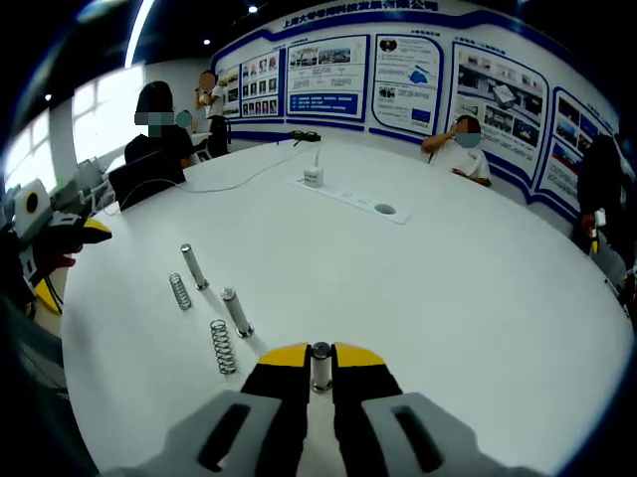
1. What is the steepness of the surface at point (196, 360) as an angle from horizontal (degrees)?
About 0 degrees
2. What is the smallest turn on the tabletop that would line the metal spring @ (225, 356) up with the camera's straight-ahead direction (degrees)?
About 26 degrees
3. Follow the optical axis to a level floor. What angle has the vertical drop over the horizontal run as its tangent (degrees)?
About 36 degrees
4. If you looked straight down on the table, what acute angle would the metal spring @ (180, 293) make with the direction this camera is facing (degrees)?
About 45 degrees
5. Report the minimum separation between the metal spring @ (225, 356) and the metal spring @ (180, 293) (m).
About 0.034 m
